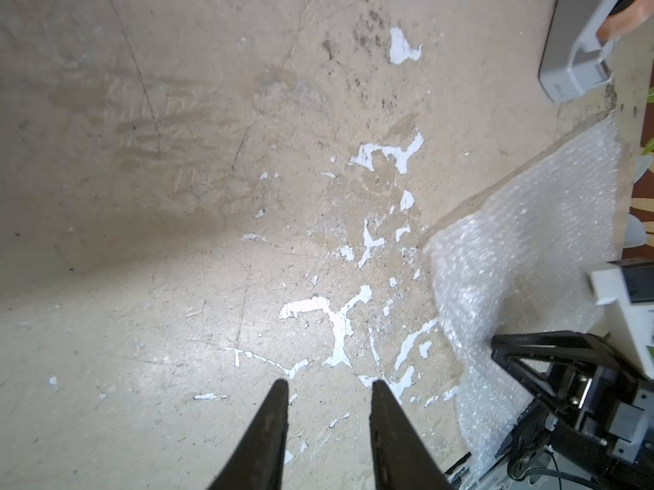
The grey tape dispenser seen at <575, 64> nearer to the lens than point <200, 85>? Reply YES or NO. NO
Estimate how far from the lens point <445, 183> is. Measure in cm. about 22.5cm
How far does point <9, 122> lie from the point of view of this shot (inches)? about 4.0in
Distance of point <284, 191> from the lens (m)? about 0.159m
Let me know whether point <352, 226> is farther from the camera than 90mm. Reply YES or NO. YES
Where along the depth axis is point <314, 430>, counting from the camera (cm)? about 19.8cm
